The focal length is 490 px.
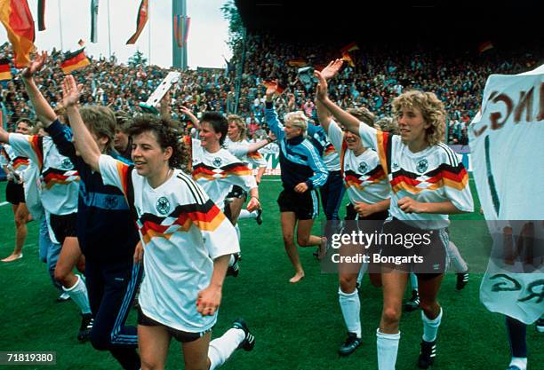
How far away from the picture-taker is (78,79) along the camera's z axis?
75.8ft

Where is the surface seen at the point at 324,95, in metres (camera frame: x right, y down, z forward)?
(0.42, -0.71, 3.86)

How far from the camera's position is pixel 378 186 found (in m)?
4.62

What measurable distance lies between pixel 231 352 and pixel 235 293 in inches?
89.0

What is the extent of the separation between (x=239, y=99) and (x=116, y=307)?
22519 mm

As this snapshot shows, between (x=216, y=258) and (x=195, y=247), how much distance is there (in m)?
0.23

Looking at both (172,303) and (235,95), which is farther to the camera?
(235,95)

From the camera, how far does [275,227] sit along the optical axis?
31.0ft

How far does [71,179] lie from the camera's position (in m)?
4.64

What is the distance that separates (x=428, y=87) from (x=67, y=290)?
27520 millimetres

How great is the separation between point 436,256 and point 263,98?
70.0 feet

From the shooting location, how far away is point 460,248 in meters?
7.65

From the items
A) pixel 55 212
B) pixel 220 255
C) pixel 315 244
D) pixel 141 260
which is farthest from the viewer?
pixel 315 244

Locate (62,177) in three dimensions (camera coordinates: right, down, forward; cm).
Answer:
(-198, -7, 462)

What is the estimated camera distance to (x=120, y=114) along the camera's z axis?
4203 millimetres

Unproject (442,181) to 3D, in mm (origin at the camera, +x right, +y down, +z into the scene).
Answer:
(1233, -26, 3527)

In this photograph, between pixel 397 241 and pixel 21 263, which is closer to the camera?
pixel 397 241

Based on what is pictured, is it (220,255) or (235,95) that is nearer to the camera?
(220,255)

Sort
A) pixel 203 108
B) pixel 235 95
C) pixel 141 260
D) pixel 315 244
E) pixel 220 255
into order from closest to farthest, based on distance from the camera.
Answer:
pixel 220 255
pixel 141 260
pixel 315 244
pixel 203 108
pixel 235 95

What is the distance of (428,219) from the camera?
368 centimetres

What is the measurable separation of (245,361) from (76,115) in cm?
239

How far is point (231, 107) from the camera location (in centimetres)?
2398

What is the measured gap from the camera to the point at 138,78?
25172mm
